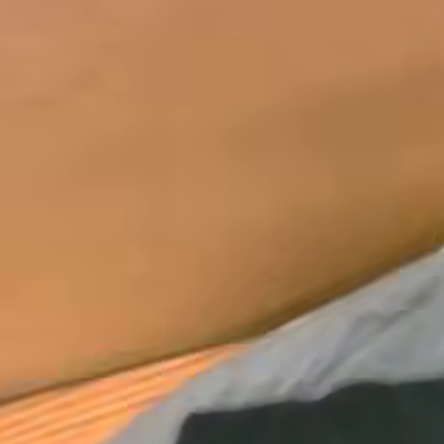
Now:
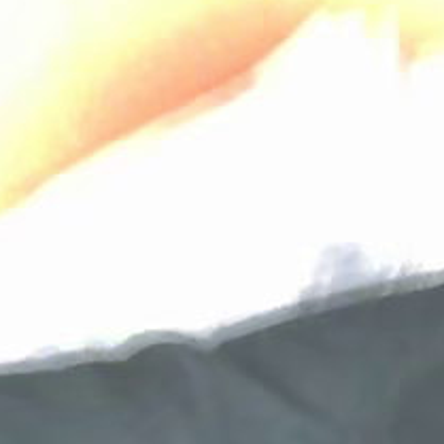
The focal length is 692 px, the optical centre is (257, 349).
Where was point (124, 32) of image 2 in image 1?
[320, 228]
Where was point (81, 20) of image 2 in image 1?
[294, 219]
